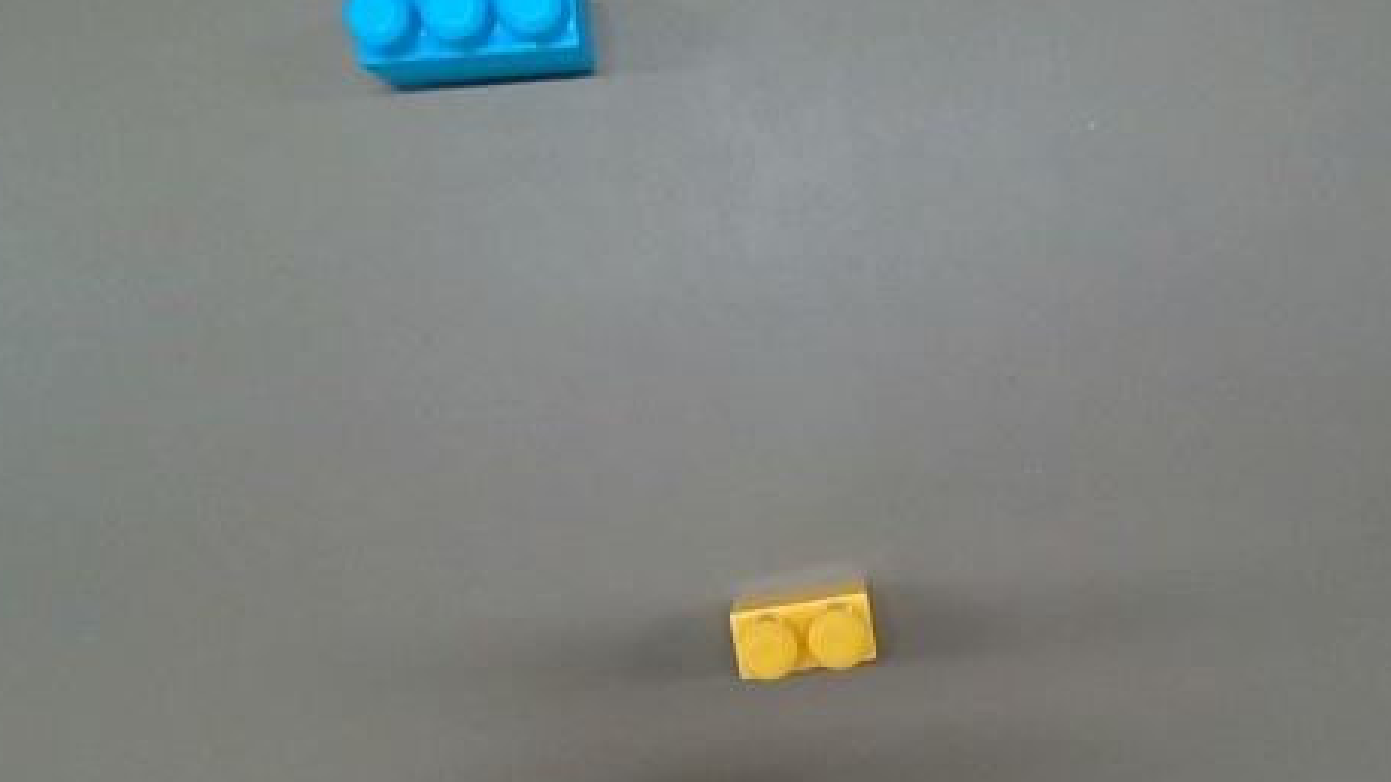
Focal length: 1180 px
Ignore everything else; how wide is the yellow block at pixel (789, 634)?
approx. 0.034 m

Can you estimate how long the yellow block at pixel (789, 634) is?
approx. 0.061 m

